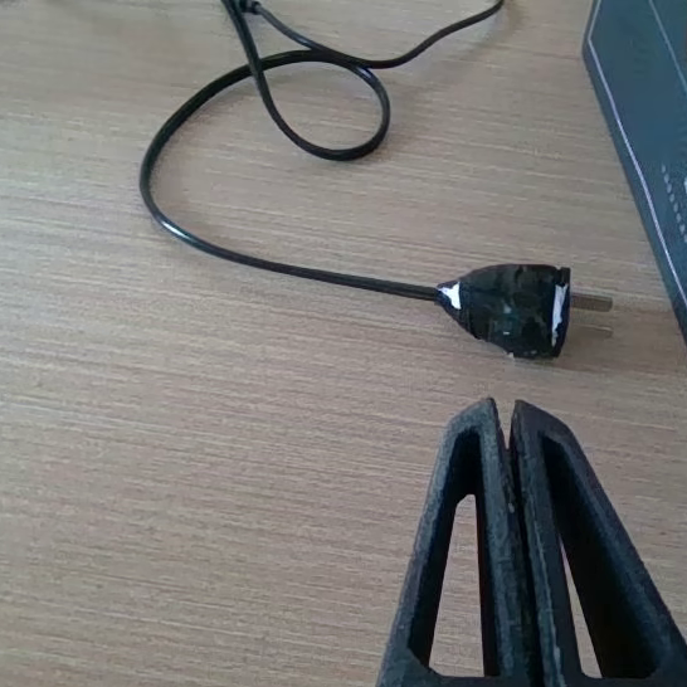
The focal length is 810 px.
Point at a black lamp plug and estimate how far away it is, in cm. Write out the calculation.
Location: (510, 300)
Endpoints: (524, 264), (524, 357)
Apparent size = 357 - 264 = 93 px
True size ~ 2.9 cm
Depth = focal length * true size / apparent size = 810 * 2.9 / 93 = 25.3 cm
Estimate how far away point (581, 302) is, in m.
0.279
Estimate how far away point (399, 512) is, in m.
0.236
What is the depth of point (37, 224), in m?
0.287
